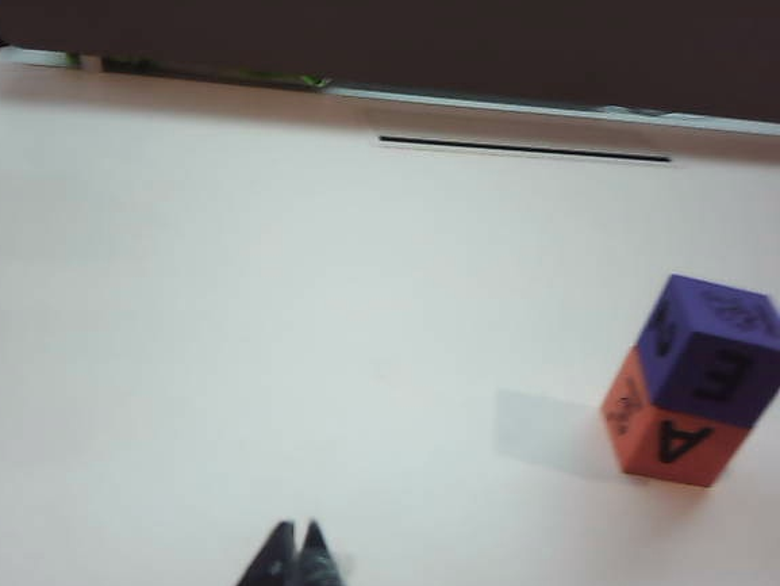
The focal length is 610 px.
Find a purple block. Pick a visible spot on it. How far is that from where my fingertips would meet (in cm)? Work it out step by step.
Where the fingertips would meet: pixel (298, 546), depth ≈ 9.5 cm
Purple block: pixel (711, 349), depth ≈ 28.8 cm
Ahead = object depth − fingertip depth = 28.8 − 9.5 = 19.3 cm
Right of the fingertips ≈ 17.4 cm
Down from the fingertips ≈ -1.5 cm
Total distance = √(ahead² + right² + down²) = √(19.3² + 17.4² + (-1.5)²) = 26.0 cm
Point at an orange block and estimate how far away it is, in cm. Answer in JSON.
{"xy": [665, 431], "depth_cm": 32.1}
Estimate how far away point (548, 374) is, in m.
0.399
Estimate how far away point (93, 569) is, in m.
0.255
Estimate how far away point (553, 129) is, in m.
0.791
